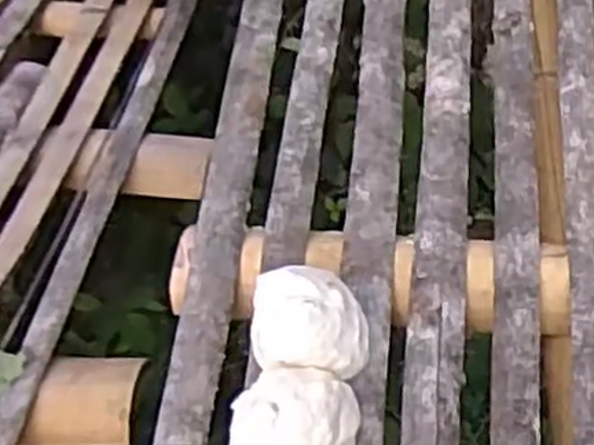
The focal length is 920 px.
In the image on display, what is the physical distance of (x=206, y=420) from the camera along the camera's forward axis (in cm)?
76.6

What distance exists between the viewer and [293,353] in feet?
2.351

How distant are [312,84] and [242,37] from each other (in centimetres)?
11.1

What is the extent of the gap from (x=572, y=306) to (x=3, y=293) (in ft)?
1.678

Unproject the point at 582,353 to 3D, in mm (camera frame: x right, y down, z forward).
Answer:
(237, 109, 732)

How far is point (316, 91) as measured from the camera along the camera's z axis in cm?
92.7

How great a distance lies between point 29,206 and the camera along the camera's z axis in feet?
3.180

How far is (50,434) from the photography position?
0.818 meters

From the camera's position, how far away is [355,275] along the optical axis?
31.80 inches

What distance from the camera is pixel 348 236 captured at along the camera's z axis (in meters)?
0.833

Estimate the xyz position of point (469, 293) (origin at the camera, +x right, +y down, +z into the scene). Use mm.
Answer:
(154, 63, 796)

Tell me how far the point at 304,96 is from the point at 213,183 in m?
0.129

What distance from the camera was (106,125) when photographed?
104.1 centimetres

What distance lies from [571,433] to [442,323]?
0.140 meters

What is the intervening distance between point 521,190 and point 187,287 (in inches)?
12.30

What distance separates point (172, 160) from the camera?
1032 mm

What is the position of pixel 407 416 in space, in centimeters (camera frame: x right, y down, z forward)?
(9.1, 15.6, 72.8)
